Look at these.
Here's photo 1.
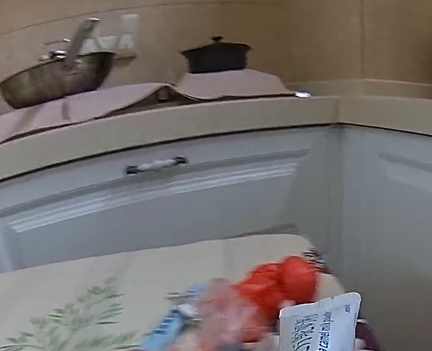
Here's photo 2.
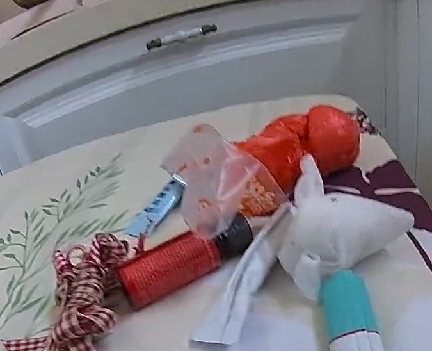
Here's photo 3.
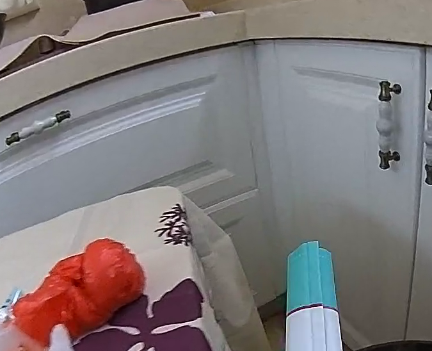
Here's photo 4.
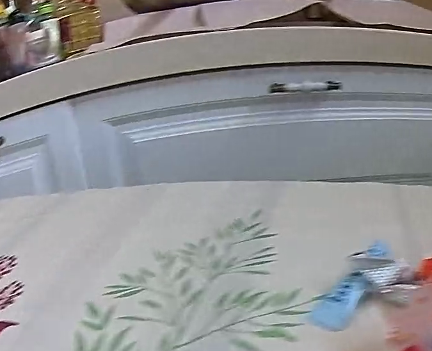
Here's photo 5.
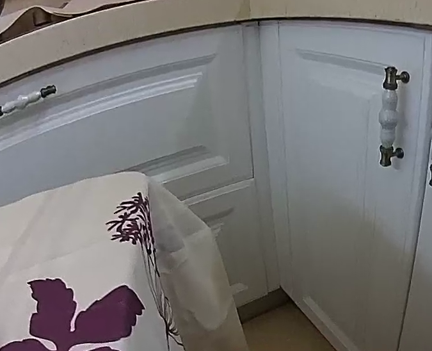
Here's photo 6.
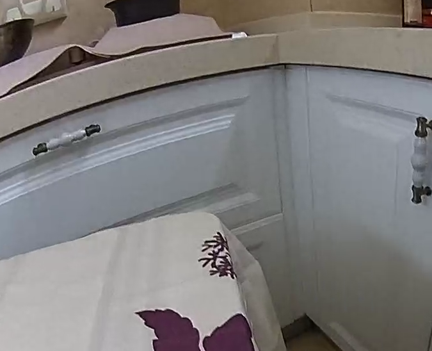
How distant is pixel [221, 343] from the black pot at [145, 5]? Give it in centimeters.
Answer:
roughly 83.0cm
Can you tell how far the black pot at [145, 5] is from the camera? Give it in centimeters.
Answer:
The camera is 85.8cm from the black pot at [145, 5].
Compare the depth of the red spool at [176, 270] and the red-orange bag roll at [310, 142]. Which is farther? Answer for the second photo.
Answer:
The red-orange bag roll is further away.
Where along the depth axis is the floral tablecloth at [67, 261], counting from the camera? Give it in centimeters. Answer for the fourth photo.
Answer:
34.8cm or so.
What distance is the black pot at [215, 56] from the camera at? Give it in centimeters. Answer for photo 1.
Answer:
About 101.3cm.
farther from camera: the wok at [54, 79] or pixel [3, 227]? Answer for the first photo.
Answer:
It would be the wok at [54, 79].
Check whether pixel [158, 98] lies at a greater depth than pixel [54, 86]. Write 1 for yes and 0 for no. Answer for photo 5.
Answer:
1
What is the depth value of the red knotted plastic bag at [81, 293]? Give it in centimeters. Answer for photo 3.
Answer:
22.3cm.
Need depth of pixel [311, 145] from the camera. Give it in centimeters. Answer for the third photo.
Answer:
66.9cm or so.
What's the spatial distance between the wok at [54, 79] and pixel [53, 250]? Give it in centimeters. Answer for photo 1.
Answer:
38.4cm
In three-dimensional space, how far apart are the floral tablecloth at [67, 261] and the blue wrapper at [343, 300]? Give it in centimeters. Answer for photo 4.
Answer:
It's about 25.2cm.
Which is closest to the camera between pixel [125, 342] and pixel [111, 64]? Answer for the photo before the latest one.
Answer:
Pixel [125, 342], I think.
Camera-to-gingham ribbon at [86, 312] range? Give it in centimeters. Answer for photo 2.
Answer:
About 16.2cm from the camera.
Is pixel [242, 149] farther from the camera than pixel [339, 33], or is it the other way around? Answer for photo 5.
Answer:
I think pixel [242, 149].
